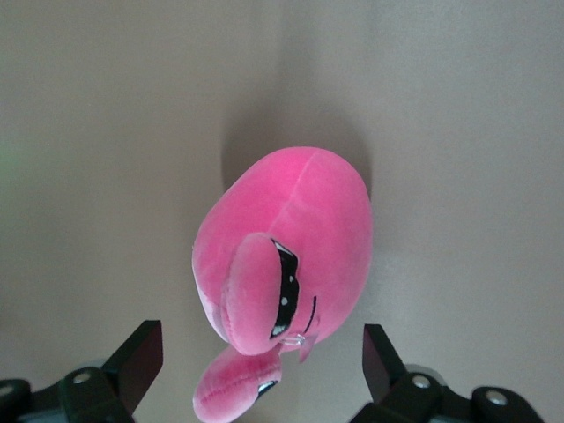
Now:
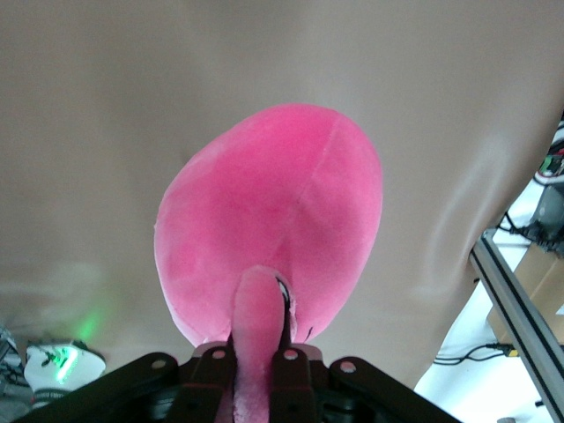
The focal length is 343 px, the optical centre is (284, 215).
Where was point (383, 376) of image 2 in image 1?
on the gripper
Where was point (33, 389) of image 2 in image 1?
out of view
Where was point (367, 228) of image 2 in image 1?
moved
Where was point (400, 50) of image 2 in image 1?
[492, 332]
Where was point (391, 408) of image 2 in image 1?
on the gripper
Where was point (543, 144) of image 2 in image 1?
out of view
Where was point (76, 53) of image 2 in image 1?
[129, 267]
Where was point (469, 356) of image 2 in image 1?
out of view
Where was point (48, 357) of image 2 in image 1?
out of view
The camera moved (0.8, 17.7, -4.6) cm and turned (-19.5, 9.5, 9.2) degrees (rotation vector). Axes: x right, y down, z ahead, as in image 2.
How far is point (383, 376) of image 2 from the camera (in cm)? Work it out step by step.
In image 1: it moves with the camera, so can't triangulate
Estimated depth ≈ 10.6 cm
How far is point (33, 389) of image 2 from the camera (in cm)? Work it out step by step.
In image 1: out of view, so can't triangulate
Estimated depth ≈ 99.5 cm
